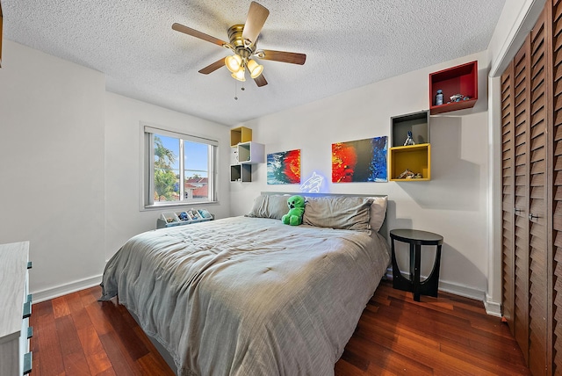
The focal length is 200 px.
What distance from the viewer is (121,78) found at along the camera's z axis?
93.6 inches

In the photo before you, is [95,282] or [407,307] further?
[95,282]

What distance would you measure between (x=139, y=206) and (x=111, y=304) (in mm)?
1465

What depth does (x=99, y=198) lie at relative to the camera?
2.33 metres

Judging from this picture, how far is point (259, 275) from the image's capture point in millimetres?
1050

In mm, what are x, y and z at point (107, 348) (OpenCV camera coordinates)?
(-1195, 1104, 1393)

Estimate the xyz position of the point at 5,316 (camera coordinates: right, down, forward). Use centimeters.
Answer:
(-88, 41, 65)

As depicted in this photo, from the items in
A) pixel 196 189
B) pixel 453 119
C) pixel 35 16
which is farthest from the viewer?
pixel 196 189

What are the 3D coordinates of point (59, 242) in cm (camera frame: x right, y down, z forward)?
(-228, 56, 208)

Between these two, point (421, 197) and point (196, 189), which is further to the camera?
point (196, 189)

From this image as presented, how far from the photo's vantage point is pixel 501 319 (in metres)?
1.64

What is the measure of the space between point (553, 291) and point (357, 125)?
213cm

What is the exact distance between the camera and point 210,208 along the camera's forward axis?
153 inches

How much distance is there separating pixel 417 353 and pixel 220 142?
3.97 metres

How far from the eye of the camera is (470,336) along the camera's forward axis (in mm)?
1487

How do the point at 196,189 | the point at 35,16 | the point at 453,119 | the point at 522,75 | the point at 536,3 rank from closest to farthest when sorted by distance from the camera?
the point at 536,3, the point at 522,75, the point at 35,16, the point at 453,119, the point at 196,189

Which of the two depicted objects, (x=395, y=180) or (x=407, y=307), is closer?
(x=407, y=307)

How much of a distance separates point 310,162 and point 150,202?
256 centimetres

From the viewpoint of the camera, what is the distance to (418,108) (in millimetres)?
2227

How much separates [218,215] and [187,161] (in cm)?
119

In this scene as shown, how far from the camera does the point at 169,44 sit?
182 cm

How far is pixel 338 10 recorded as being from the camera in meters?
1.48

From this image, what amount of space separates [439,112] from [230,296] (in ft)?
8.28
